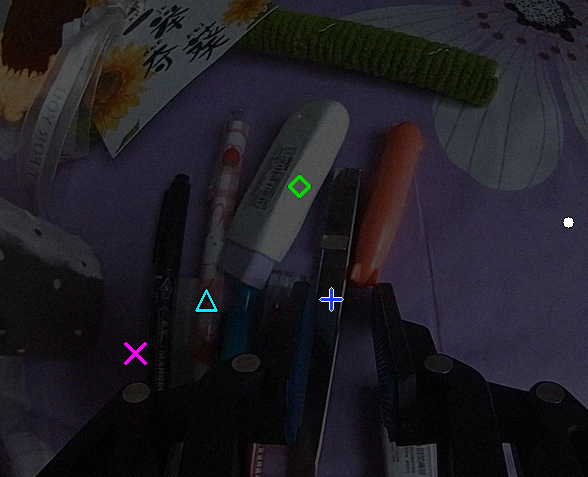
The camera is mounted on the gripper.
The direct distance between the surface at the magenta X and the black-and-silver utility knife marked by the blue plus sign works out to 9.3 cm.
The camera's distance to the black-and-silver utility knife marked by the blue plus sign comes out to 12.8 cm.
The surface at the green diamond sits 13.4 cm from the camera.
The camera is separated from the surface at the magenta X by 14.9 cm.
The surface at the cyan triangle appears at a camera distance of 13.9 cm.
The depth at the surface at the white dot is 11.5 cm.
